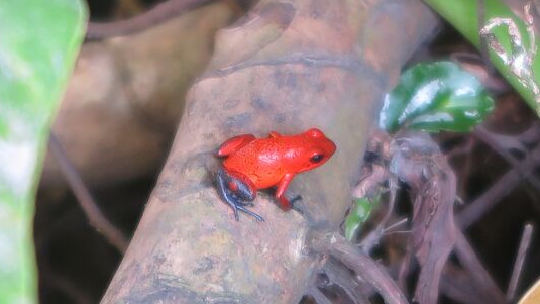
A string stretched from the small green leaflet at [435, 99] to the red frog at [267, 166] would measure 40 millimeters.
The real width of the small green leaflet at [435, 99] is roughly 14 millimeters.
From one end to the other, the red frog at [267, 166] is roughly 21 millimeters.
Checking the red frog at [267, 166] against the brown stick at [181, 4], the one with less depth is the red frog.
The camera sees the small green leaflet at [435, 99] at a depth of 223 millimeters.
